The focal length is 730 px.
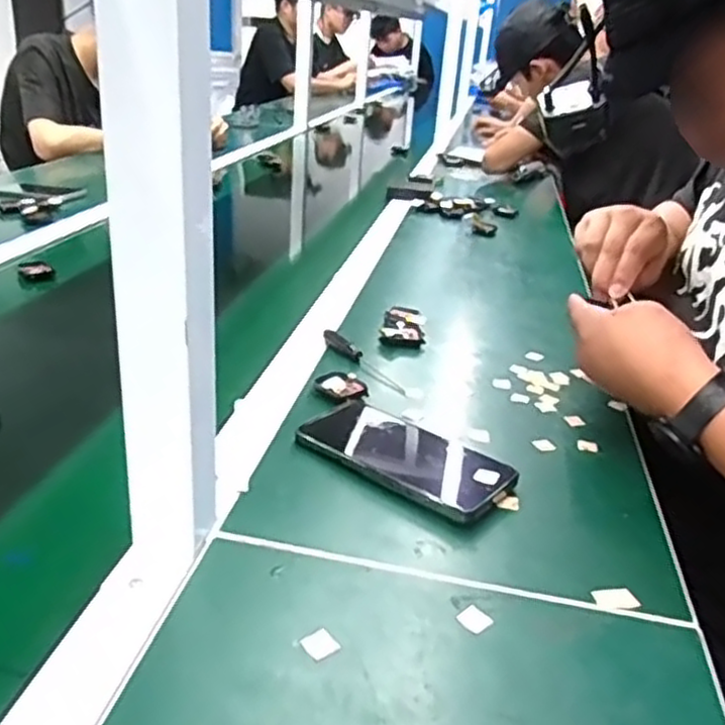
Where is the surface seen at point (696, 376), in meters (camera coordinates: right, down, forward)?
(0.246, 0.010, 0.538)

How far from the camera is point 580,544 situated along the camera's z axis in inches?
19.44

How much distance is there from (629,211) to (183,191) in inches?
19.08

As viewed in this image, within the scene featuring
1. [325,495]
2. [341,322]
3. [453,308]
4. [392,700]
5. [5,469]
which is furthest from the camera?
[5,469]

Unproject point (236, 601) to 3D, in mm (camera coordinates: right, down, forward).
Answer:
(-72, 137, 418)

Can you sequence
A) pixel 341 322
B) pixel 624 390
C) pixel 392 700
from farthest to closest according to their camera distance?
pixel 341 322 → pixel 624 390 → pixel 392 700

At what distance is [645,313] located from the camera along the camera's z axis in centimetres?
57.6

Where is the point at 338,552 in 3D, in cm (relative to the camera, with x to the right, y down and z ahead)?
(-1.5, 12.2, 46.7)

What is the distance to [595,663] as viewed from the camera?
39.7 centimetres

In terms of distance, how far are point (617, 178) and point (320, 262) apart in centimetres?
101.6

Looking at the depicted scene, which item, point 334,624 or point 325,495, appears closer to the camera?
point 334,624

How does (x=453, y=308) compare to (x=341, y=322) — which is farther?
(x=453, y=308)

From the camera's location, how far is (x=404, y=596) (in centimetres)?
43.4

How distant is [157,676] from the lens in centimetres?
36.9

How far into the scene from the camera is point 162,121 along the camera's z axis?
1.113 feet

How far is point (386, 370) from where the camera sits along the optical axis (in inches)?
28.35

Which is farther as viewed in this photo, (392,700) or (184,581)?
(184,581)

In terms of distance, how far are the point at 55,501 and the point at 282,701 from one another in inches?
11.43

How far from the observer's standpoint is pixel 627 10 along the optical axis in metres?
0.520

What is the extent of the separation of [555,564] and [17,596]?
391 mm

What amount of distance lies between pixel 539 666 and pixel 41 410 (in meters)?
1.066

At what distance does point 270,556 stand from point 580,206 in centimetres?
148.3

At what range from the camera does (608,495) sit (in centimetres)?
55.3
